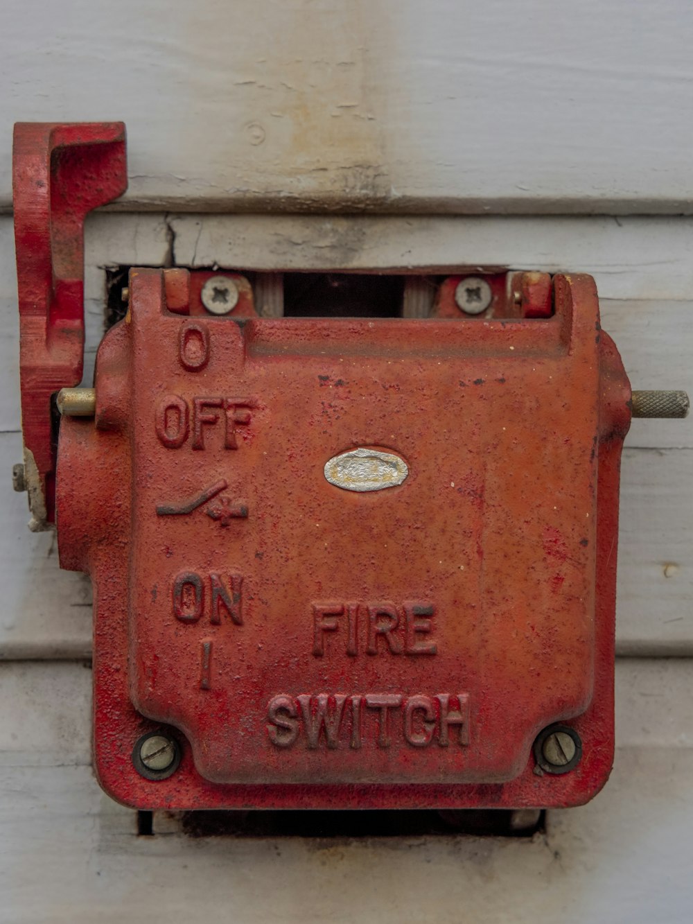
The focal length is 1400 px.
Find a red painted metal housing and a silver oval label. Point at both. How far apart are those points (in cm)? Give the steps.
Red painted metal housing: at (315, 560), depth ≈ 48.5 cm
Silver oval label: at (366, 471), depth ≈ 48.3 cm
Offset across the image ≈ 3.6 cm
Depth offset = 48.5 - 48.3 = 0.2 cm
Distance = √(offset across the image² + depth offset²) = √(3.6² + 0.2²) = 3.6 cm
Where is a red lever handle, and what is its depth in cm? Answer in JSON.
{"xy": [54, 272], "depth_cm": 53.6}
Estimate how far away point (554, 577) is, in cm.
48.9
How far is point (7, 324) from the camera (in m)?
0.557
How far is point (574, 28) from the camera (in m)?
0.550
